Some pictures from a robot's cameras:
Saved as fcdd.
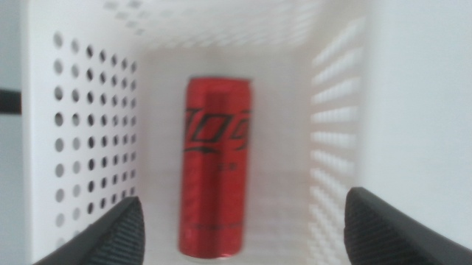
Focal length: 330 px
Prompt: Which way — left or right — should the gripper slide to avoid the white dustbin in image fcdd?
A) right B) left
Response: B) left

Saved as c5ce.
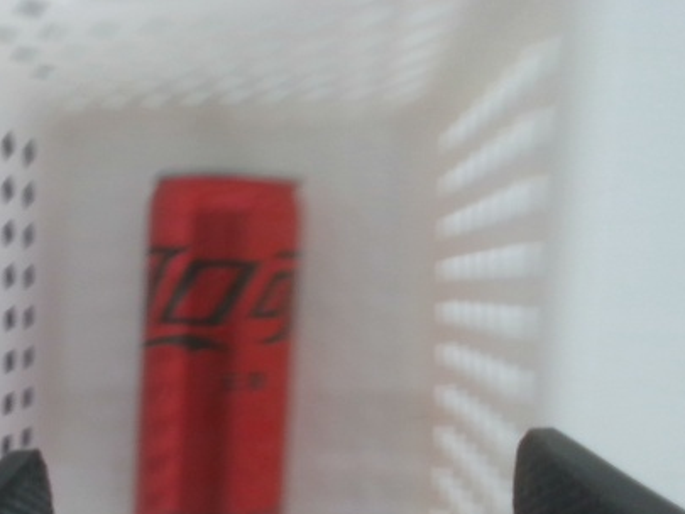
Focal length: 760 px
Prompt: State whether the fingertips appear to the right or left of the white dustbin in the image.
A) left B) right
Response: A) left

